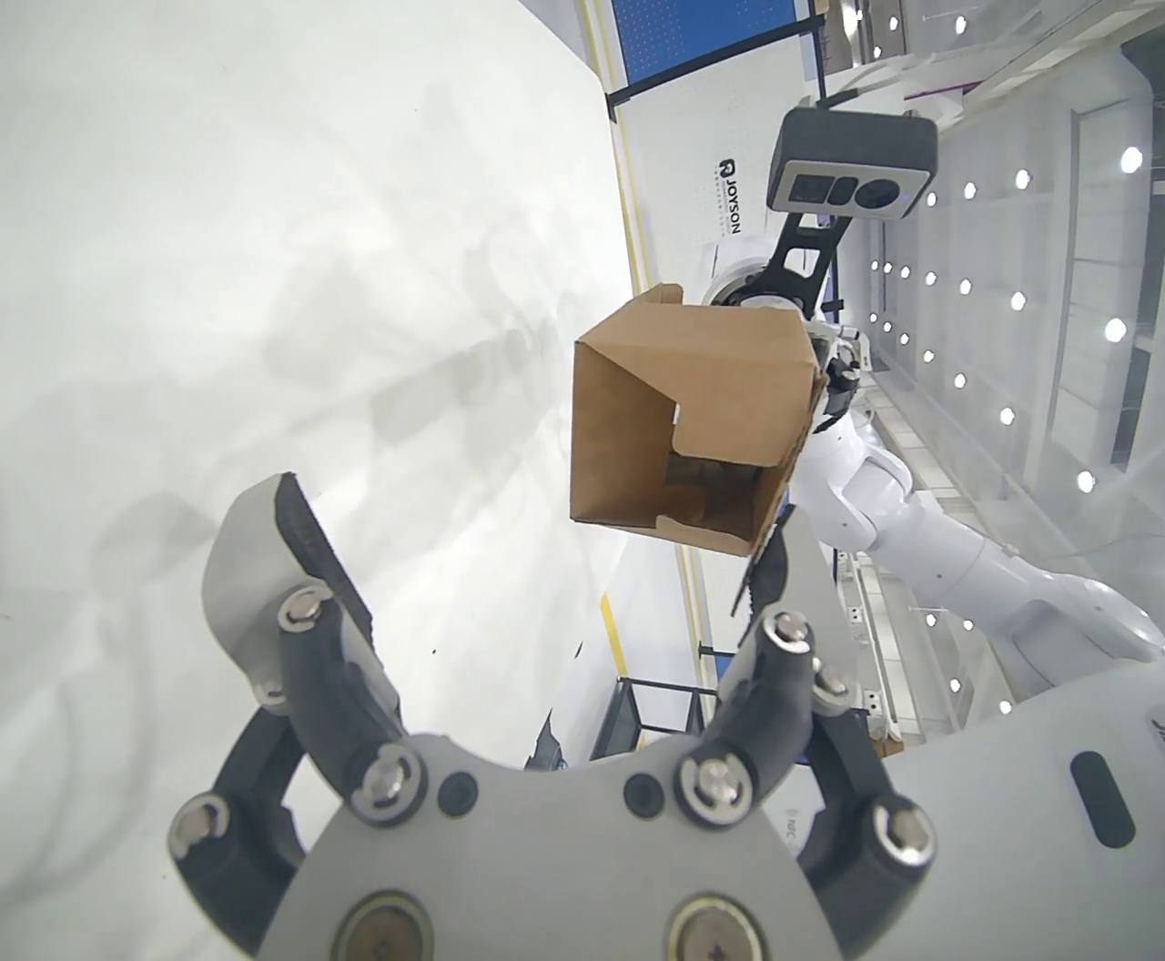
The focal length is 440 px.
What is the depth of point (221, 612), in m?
0.077
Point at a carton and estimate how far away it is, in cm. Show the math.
Position in the image: (692, 390)
Endpoints: (573, 392), (804, 441)
Apparent size = √((804 − 573)² + (441 − 392)²) = 236 px
True size ≈ 8.1 cm
Depth = focal length × true size / apparent size = 440 × 8.1 / 236 = 15.1 cm
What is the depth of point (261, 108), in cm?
16.7
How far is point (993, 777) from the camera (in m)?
0.301
